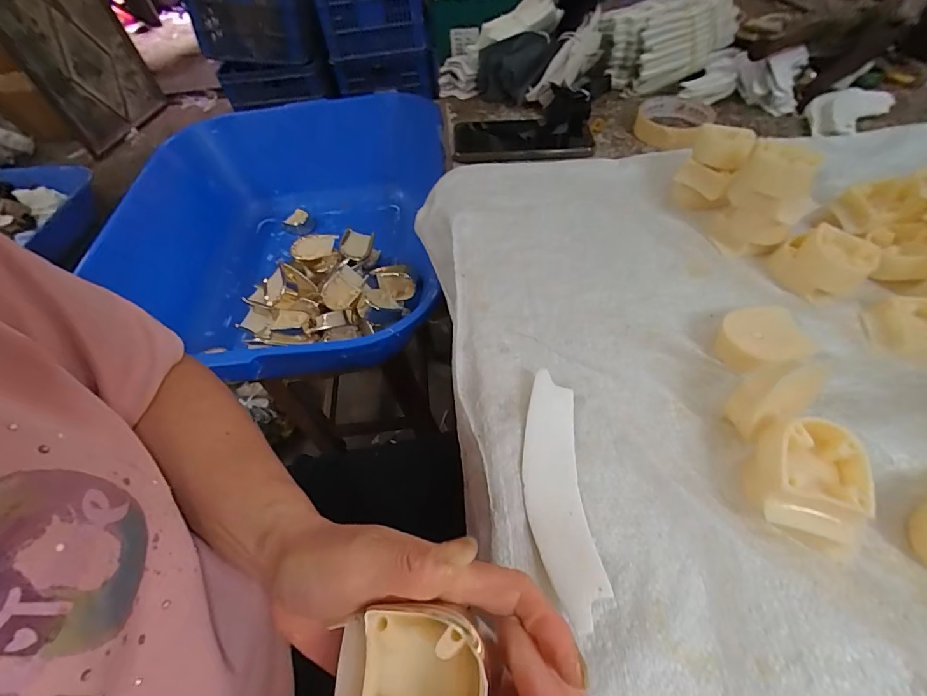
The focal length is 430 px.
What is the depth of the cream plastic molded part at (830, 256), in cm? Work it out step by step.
Edges: (766, 260), (879, 260)
True size ≈ 9.2 cm
Size in the image = 879 − 766 = 113 px
Distance = focal length × true size ÷ size in the image = 430 × 9.2 ÷ 113 = 35.0 cm
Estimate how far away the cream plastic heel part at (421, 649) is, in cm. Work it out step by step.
Edges: (338, 654), (485, 653)
True size ≈ 5.5 cm
Size in the image = √((485 − 338)² + (654 − 653)²) = 147 px
Distance = focal length × true size ÷ size in the image = 430 × 5.5 ÷ 147 = 16.1 cm
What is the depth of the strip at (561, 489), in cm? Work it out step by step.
Edges: (538, 370), (591, 633)
True size ≈ 16.6 cm
Size in the image = √((591 − 538)² + (633 − 370)²) = 268 px
Distance = focal length × true size ÷ size in the image = 430 × 16.6 ÷ 268 = 26.6 cm
